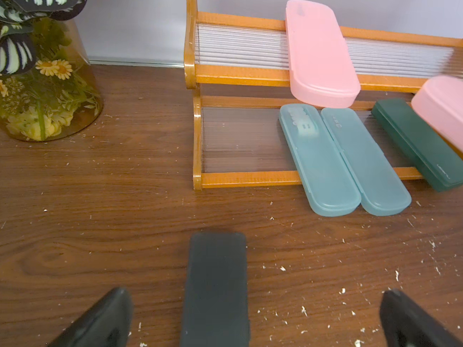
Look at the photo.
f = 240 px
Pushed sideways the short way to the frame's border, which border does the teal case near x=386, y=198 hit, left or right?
right
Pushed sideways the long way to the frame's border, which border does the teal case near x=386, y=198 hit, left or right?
left
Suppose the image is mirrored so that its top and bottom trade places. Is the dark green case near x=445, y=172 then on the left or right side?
right
